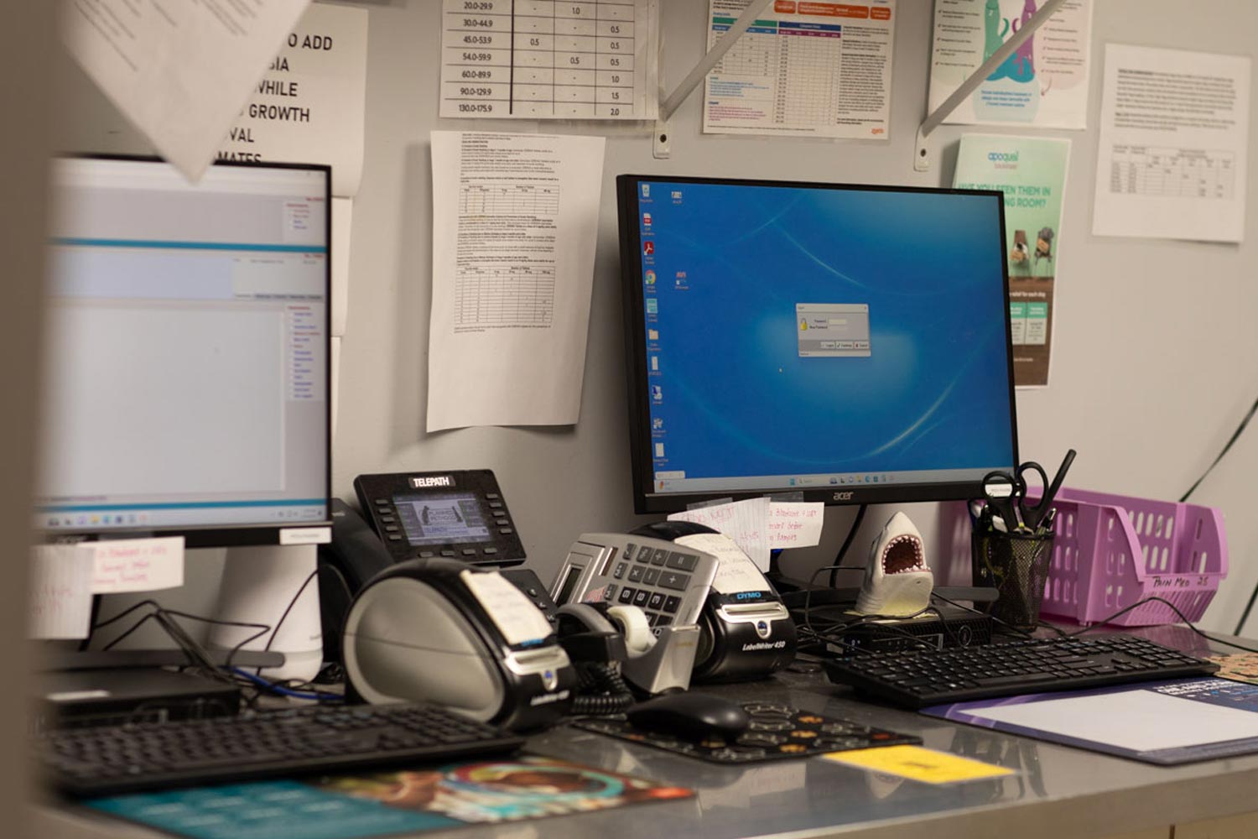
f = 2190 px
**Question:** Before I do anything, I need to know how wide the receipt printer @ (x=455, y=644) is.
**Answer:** That'd be about 0.11 m.

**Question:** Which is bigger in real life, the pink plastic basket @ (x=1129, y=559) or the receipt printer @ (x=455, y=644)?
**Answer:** The pink plastic basket wins.

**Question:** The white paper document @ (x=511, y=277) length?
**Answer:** Best guess, 0.29 m.

